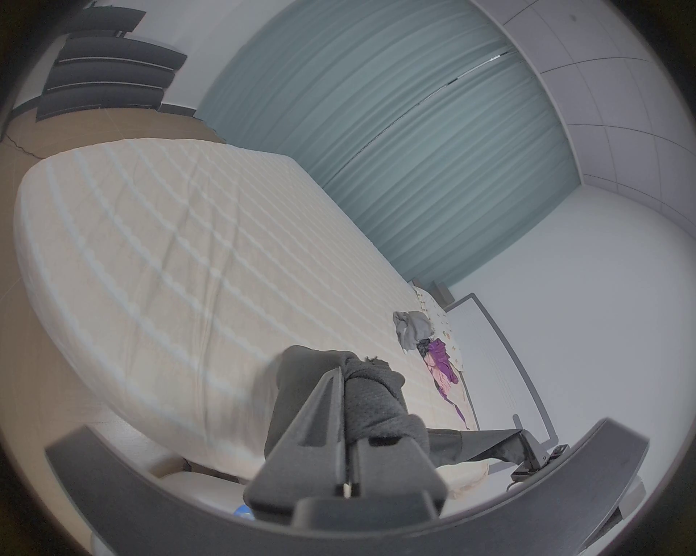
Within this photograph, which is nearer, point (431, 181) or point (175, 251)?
point (175, 251)

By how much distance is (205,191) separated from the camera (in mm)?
375

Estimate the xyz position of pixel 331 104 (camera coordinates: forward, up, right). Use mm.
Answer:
(1198, 1426, -132)

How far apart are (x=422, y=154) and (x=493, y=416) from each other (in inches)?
79.29

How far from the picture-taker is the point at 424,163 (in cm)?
138.3

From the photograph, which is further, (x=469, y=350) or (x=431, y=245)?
(x=431, y=245)

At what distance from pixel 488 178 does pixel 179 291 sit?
84.46 inches

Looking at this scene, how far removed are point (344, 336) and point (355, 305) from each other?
170 millimetres

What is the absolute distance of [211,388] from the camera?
194mm

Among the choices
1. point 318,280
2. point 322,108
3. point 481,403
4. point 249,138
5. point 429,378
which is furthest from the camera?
point 249,138

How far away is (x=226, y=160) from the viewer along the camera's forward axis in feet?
1.73

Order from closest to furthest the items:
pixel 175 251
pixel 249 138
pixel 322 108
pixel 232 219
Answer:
pixel 175 251 → pixel 232 219 → pixel 322 108 → pixel 249 138

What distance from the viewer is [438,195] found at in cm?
151.0

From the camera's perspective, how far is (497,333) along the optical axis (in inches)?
47.47

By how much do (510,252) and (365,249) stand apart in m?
1.67

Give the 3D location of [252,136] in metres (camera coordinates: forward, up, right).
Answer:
(1.359, 1.298, -0.874)

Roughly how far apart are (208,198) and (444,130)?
177.2 cm

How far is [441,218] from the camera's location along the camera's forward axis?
1.62 metres

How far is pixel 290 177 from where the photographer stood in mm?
927

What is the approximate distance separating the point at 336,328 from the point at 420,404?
0.45 meters

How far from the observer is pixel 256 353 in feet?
0.92

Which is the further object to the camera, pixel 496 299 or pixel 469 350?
pixel 496 299

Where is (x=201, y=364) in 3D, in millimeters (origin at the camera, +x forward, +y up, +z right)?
(202, -118, -199)
